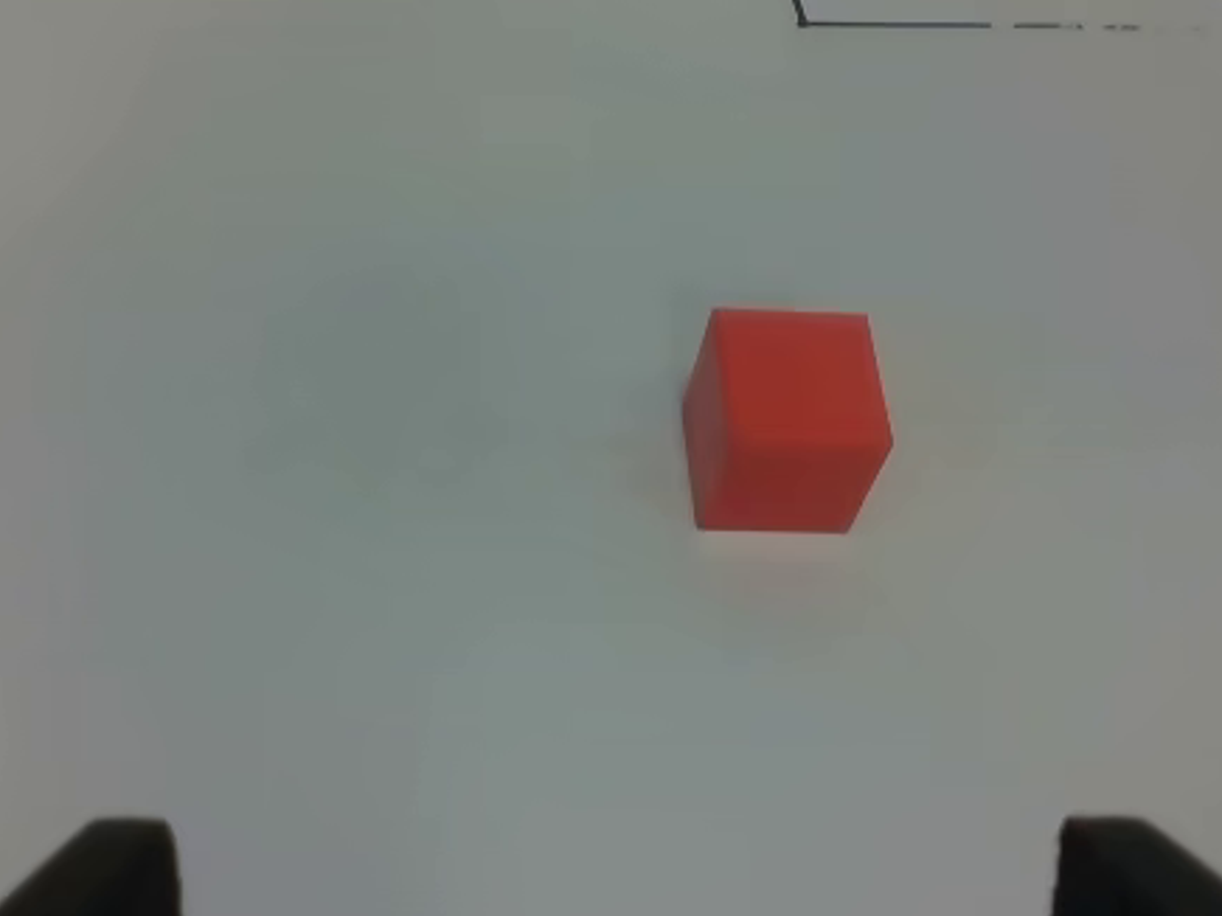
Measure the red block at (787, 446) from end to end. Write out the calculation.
Actual size: about 5.3 cm
Edge pixels: (787, 310), (787, 532)
Size in the image = 532 - 310 = 222 px
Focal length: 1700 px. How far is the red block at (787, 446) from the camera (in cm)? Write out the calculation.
Depth = focal length * actual size / size in the image = 1700 * 5.3 / 222 = 40.6 cm
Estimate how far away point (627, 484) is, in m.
0.41
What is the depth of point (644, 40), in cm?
51.4
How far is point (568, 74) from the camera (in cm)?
50.1
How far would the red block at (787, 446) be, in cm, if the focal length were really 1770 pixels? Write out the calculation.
Depth = focal length * actual size / size in the image = 1770 * 5.3 / 222 = 42.3 cm
